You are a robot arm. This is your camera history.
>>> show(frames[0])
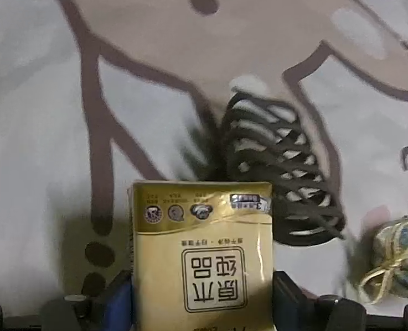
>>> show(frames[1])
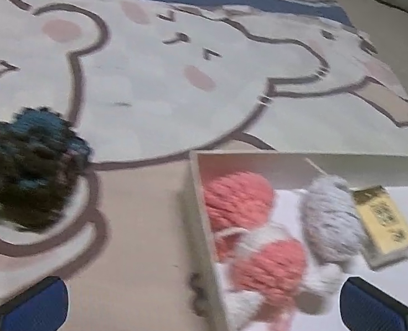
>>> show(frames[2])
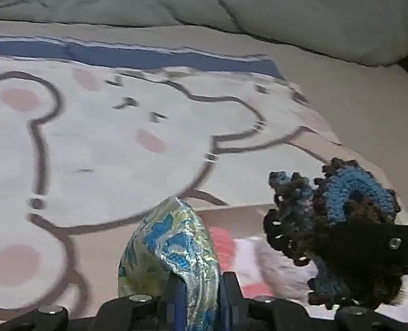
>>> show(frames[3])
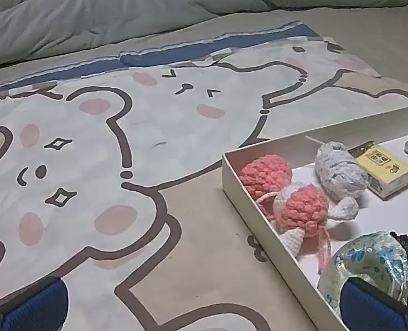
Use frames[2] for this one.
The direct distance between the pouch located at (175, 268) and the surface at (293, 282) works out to 26.4 cm.
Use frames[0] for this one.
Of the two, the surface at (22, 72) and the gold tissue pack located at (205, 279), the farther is the surface at (22, 72).
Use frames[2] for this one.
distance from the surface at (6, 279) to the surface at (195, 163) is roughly 26.9 cm
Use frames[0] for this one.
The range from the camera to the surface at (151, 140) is 22.4 cm.
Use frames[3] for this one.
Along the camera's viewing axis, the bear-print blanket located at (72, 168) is 48.9 cm out.
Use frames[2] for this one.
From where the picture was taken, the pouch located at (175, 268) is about 13.1 cm away.
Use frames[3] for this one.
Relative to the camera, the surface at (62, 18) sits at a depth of 76.6 cm.
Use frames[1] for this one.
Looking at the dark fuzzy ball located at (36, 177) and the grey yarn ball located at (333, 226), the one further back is the grey yarn ball.
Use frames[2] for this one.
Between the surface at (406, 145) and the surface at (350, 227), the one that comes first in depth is the surface at (350, 227).
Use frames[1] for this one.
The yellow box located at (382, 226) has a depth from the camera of 35.7 cm.
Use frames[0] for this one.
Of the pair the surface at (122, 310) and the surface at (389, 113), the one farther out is the surface at (389, 113).
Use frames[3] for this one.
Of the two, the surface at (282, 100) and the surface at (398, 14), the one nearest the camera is the surface at (282, 100).
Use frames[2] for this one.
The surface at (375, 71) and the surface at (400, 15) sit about 22.5 cm from each other.
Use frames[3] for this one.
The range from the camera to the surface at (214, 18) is 91.0 cm.
